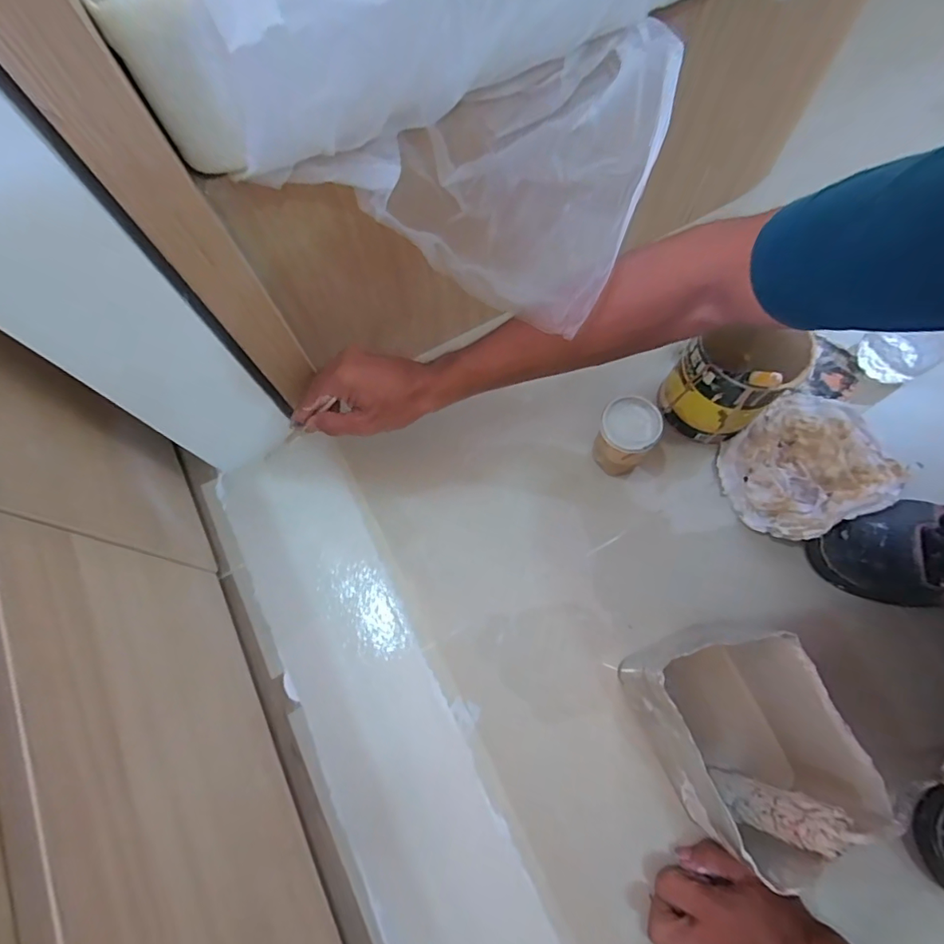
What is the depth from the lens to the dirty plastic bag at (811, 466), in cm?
53.8
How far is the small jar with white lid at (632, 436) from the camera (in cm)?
51.8
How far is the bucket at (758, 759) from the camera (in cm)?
42.1
